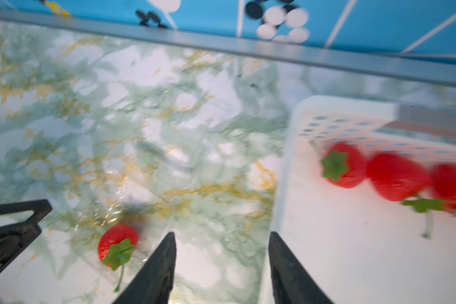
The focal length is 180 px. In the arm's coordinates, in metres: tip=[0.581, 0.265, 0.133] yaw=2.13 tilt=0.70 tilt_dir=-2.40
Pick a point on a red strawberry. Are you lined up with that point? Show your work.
Red strawberry: at (343, 163)
Where the gripper would land if it went straight down: (232, 212)
Offset right in the picture ≈ 0.107 m
Offset up in the picture ≈ 0.047 m
Picture right, in the arm's axes = (cos(yaw), sin(yaw)) = (cos(2.13), sin(2.13)) = (-0.531, 0.848)
Picture up, in the arm's axes = (-sin(yaw), cos(yaw)) = (-0.848, -0.531)
Move = offset right × picture right + offset up × picture up = 0.107 × (-0.531, 0.848) + 0.047 × (-0.848, -0.531) = (-0.097, 0.066) m
Target = tip + move = (0.581, 0.265) + (-0.097, 0.066) = (0.484, 0.331) m
Distance to move = √((-0.097)² + 0.066²) = 0.117 m
Lined up (within 0.02 m)? 0.117 ≥ 0.02, so no
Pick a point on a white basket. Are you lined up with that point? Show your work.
White basket: at (350, 234)
Where the gripper would land if it went straight down: (232, 212)
Offset right in the picture ≈ 0.117 m
Offset up in the picture ≈ -0.017 m
Picture right, in the arm's axes = (cos(yaw), sin(yaw)) = (cos(2.13), sin(2.13)) = (-0.531, 0.848)
Picture up, in the arm's axes = (-sin(yaw), cos(yaw)) = (-0.848, -0.531)
Move = offset right × picture right + offset up × picture up = 0.117 × (-0.531, 0.848) + (-0.017) × (-0.848, -0.531) = (-0.048, 0.108) m
Target = tip + move = (0.581, 0.265) + (-0.048, 0.108) = (0.533, 0.373) m
Distance to move = √((-0.048)² + 0.108²) = 0.118 m
Lined up (within 0.02 m)? 0.118 ≥ 0.02, so no
